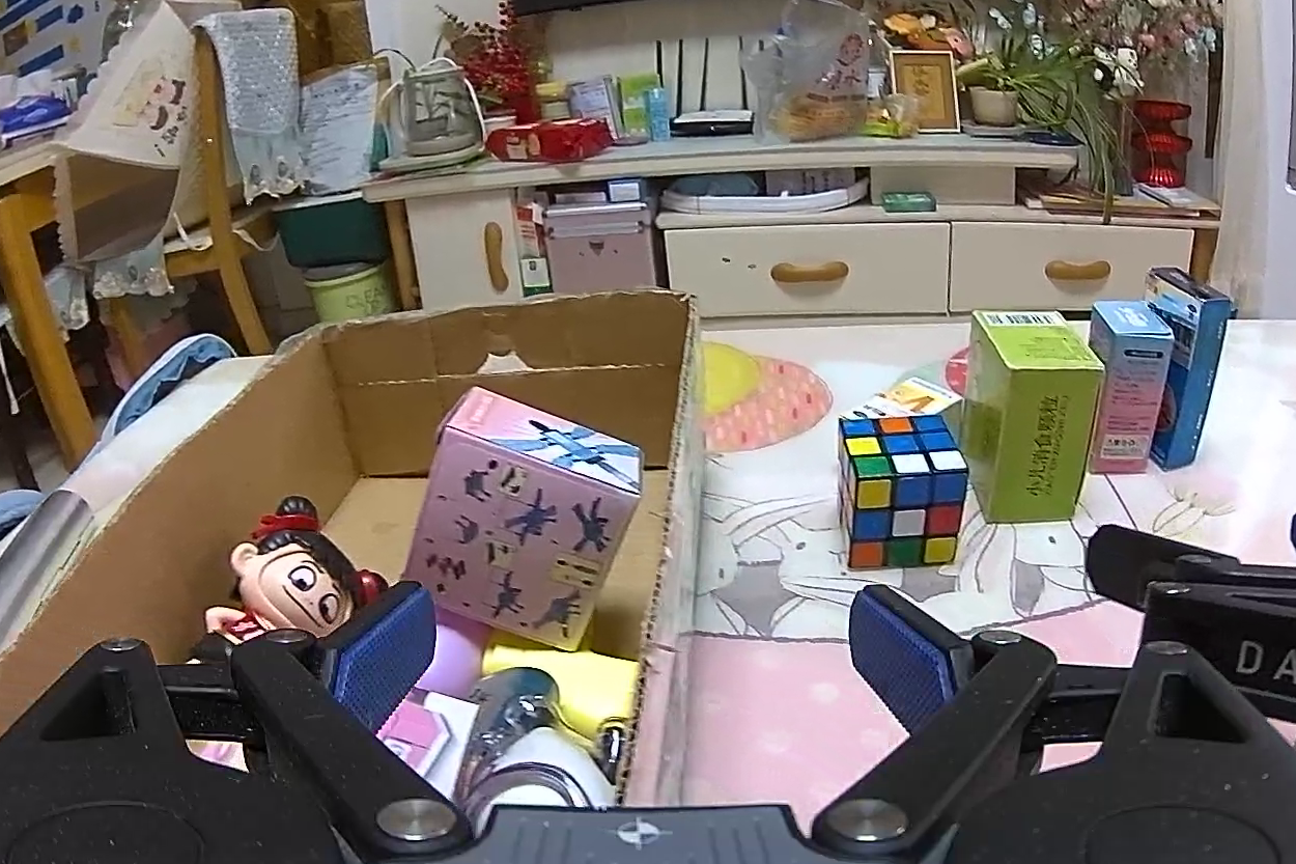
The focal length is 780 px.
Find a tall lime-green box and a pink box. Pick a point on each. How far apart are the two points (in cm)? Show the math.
Tall lime-green box: at (1032, 371), depth ~ 30.4 cm
Pink box: at (531, 497), depth ~ 24.1 cm
Offset in the image plane ~ 20.6 cm
Depth offset = 30.4 - 24.1 = 6.3 cm
Straight-line distance = sqrt(offset in the image plane**2 + depth offset**2) = sqrt(20.6**2 + 6.3**2) = 21.5 cm
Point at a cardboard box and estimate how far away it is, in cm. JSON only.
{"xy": [340, 418], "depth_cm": 39.5}
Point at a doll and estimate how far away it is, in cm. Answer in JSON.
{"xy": [294, 577], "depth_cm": 26.9}
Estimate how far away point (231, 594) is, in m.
0.284
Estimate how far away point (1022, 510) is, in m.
0.334
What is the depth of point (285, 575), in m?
0.268
